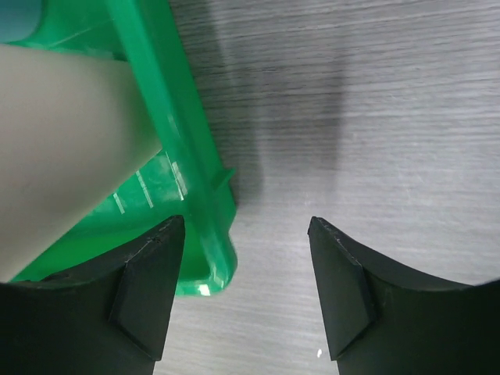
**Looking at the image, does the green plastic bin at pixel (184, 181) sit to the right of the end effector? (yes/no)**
No.

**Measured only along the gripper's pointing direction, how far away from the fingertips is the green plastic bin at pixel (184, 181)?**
About 0.6 centimeters, forward only.

